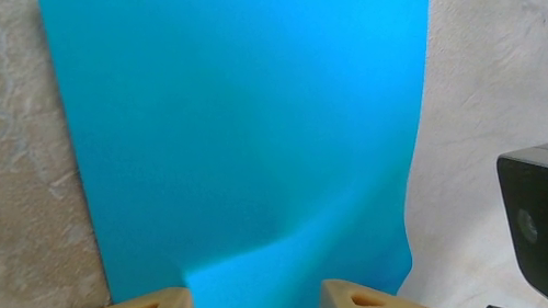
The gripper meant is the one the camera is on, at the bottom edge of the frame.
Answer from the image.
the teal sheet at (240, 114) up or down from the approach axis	up
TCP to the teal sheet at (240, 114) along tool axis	12 millimeters
